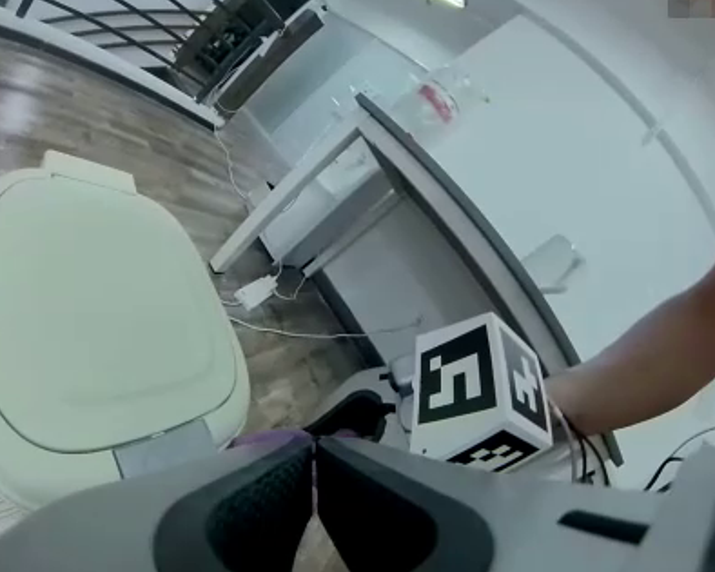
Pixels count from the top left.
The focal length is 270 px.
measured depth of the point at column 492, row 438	0.12 m
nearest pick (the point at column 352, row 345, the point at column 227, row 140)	the point at column 352, row 345
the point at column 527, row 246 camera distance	1.24 m
